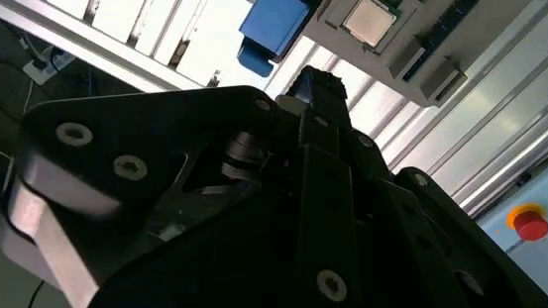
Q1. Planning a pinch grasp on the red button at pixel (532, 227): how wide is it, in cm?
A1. 2.8 cm.

